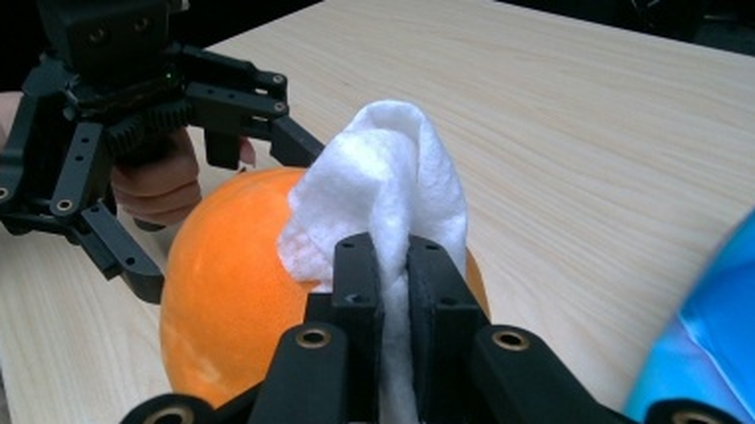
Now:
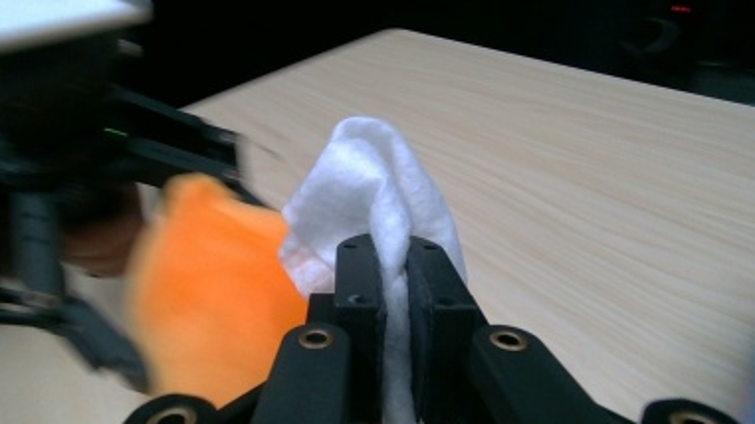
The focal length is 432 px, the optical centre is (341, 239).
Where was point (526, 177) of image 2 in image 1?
[505, 123]
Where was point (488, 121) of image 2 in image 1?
[473, 71]
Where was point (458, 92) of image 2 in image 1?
[446, 42]
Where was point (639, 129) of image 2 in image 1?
[619, 77]
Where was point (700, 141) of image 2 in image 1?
[676, 88]
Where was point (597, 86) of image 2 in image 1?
[583, 34]
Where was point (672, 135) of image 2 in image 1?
[650, 82]
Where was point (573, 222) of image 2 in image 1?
[547, 165]
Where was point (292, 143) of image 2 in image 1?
hidden
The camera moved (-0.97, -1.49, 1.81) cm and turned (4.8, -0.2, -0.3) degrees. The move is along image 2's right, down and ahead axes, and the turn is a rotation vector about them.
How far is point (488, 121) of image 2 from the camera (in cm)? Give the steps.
Match in image 1: (473, 71)
Lens distortion: small
Corrected for the turn = (473, 71) rotated by (-4.8, 0.2, 0.3) degrees = (472, 112)
Parallax in x = 472 - 488 = -16 px
Pixels from centre = 472 - 341 = 131 px
Depth = (focal length * move right - pixels from centre * move ahead) / parallax = (432 * (-0.97) - 131 * 1.81) / (-16) = (-419.04 - 237.11) / (-16) = -656.15 / (-16) = 41.0 cm
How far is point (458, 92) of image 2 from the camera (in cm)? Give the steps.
Match in image 1: (446, 42)
Lens distortion: small
Corrected for the turn = (446, 42) rotated by (-4.8, 0.2, 0.3) degrees = (445, 85)
Parallax in x = 445 - 458 = -13 px
Pixels from centre = 445 - 341 = 104 px
Depth = (focal length * move right - pixels from centre * move ahead) / parallax = (432 * (-0.97) - 104 * 1.81) / (-13) = (-419.04 - 188.24) / (-13) = -607.28 / (-13) = 46.7 cm
